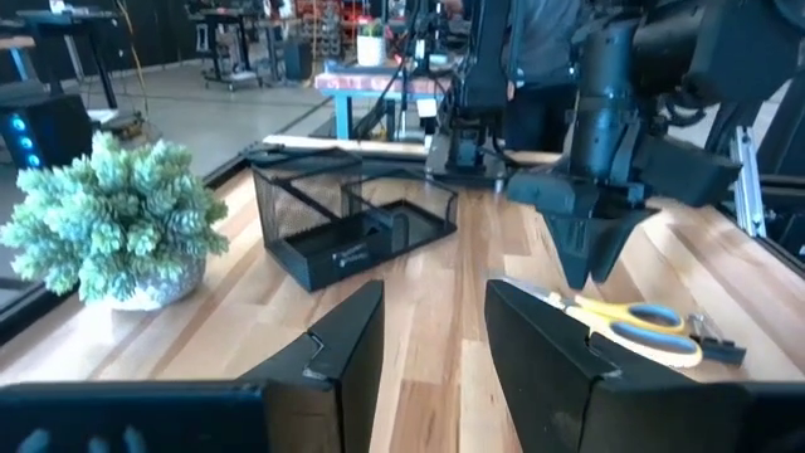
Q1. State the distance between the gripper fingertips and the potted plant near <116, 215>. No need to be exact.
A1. 29 cm

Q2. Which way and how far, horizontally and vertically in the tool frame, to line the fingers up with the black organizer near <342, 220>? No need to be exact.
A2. left 8 cm, down 9 cm

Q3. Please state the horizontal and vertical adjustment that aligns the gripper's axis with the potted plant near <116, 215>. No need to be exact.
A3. left 22 cm, down 4 cm

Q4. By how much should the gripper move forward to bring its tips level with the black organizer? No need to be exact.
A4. 34 cm

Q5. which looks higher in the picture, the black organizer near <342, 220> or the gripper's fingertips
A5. the black organizer near <342, 220>

